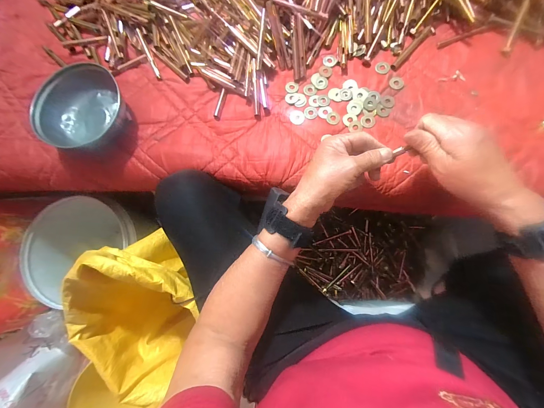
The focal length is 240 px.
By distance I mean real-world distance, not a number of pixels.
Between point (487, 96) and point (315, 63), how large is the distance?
0.879ft

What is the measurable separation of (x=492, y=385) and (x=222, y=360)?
324mm

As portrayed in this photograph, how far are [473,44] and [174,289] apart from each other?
623 mm

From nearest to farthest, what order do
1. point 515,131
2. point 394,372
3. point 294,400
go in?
point 294,400, point 394,372, point 515,131

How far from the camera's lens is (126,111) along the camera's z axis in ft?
1.34

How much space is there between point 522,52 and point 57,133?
0.74m

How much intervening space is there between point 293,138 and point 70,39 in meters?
0.47

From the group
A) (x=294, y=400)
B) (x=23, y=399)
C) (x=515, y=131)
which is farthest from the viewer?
(x=23, y=399)

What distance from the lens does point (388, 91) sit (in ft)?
1.28

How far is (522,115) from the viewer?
36.0 cm

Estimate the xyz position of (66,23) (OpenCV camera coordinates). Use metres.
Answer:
(-0.390, -0.343, 0.464)

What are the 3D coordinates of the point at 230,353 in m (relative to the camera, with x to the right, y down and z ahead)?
(-0.045, 0.161, 0.263)

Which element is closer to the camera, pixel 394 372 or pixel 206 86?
pixel 394 372

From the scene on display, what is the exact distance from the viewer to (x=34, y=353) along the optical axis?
26.36 inches

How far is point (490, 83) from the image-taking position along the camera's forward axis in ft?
1.24

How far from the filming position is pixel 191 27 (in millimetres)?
434

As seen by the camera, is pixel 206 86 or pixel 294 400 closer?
pixel 294 400

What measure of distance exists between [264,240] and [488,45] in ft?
1.52

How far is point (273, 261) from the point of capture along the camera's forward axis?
0.29 m

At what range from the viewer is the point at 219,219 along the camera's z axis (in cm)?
39.2

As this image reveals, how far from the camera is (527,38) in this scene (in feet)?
1.24

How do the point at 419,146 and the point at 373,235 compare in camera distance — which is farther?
the point at 373,235

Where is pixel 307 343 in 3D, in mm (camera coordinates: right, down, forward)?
(50, 199, 349)
